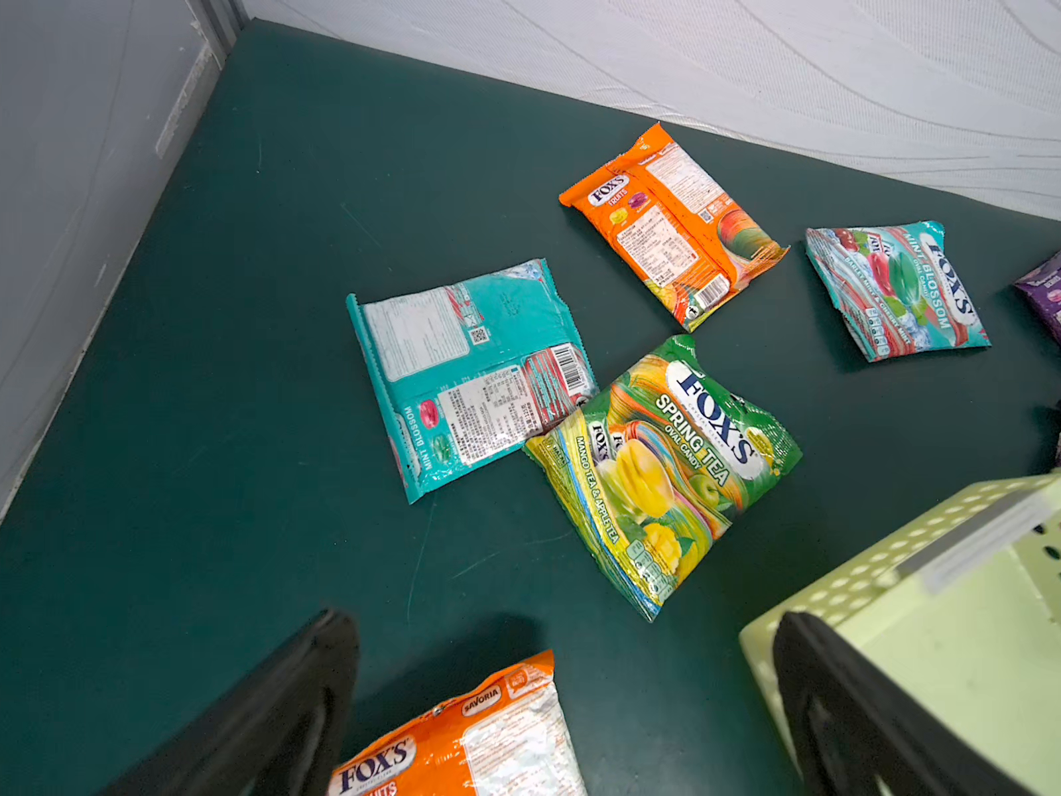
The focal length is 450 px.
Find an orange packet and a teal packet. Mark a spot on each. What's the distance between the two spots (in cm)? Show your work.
Orange packet: pixel (664, 213), depth ≈ 38.7 cm
Teal packet: pixel (474, 355), depth ≈ 30.9 cm
Difference in the image plane ≈ 19.1 cm
Depth difference = 38.7 − 30.9 = 7.8 cm
Straight-line distance = √(difference in the image plane² + depth difference²) = √(19.1² + 7.8²) = 20.6 cm
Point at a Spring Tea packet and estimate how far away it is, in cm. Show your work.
Position in the image: (668, 454)
Opposite edges: (582, 539), (729, 392)
Size in the image = √((729 − 582)² + (539 − 392)²) = 208 px
True size ≈ 15.2 cm
Distance from the camera = focal length × true size ÷ size in the image = 450 × 15.2 ÷ 208 = 32.9 cm
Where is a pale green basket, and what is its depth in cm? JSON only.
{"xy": [1040, 634], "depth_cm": 31.7}
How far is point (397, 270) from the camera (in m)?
0.34
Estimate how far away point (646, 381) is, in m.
0.33
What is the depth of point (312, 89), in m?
0.39
